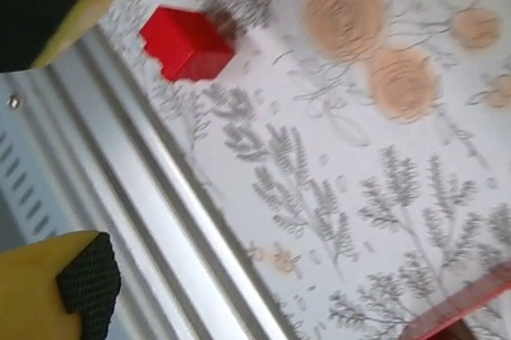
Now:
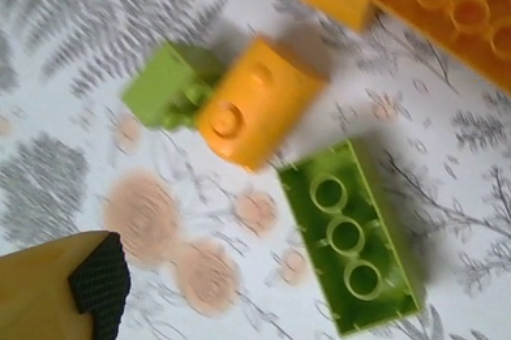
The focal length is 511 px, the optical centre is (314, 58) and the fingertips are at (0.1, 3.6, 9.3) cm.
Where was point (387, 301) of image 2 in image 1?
out of view
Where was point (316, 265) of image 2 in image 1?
out of view
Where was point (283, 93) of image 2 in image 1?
out of view
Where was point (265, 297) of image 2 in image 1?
[462, 115]
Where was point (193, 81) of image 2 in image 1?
out of view
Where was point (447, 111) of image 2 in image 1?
out of view
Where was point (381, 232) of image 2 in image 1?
out of view
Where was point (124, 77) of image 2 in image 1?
out of view
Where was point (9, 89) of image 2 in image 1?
out of view
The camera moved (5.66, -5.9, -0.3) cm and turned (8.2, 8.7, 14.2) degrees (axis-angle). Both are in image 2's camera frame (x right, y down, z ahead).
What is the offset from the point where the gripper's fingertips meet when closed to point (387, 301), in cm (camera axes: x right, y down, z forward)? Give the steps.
In image 1: out of view, so can't triangulate
Estimated depth ≈ 17.9 cm
Right of the camera = (x - centre x) * depth / focal length = (387 - 314) * 17.9 / 511 = 2.6 cm
Down from the camera = (y - centre y) * depth / focal length = (301 - 58) * 17.9 / 511 = 8.5 cm
Offset = (right, down, depth) - fingertips = (2.6, 8.5, 17.9) - (0.1, 3.6, 9.3) = (2.5, 4.9, 8.6) cm
Between the fingers? no
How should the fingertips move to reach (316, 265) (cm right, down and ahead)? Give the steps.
In image 1: out of view, so can't triangulate
Estimated depth ≈ 18.2 cm
Right of the camera = (x - centre x) * depth / focal length = (316 - 314) * 18.2 / 511 = 0.1 cm
Down from the camera = (y - centre y) * depth / focal length = (265 - 58) * 18.2 / 511 = 7.4 cm
Offset = (right, down, depth) - fingertips = (0.1, 7.4, 18.2) - (0.1, 3.6, 9.3) = (0.0, 3.8, 8.9) cm
Between the fingers? no
